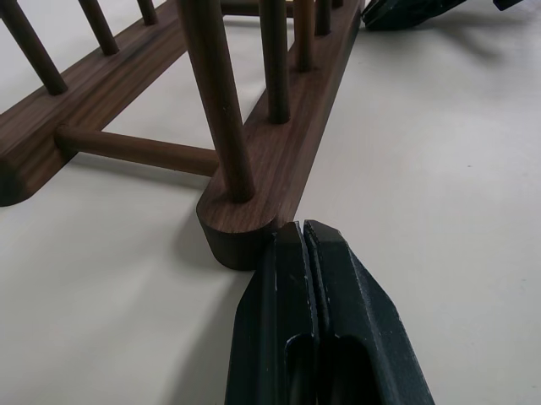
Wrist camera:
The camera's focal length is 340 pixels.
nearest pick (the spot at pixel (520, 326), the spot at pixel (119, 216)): spot at pixel (520, 326)
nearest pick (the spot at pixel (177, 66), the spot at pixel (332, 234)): spot at pixel (332, 234)
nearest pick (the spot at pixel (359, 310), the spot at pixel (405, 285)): spot at pixel (359, 310)
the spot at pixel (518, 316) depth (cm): 9
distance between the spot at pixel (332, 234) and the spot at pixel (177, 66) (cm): 16
